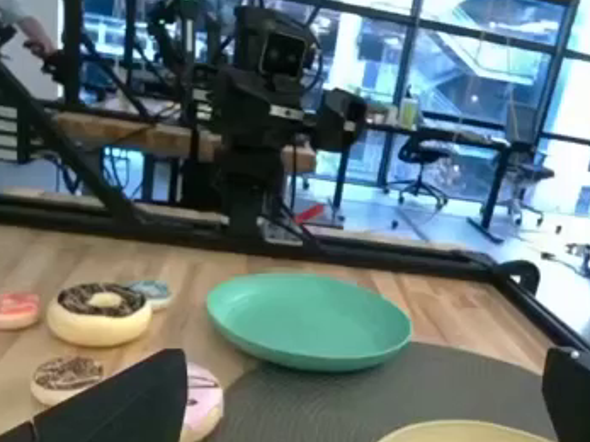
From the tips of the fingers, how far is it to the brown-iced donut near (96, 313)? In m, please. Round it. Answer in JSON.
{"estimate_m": 0.40}
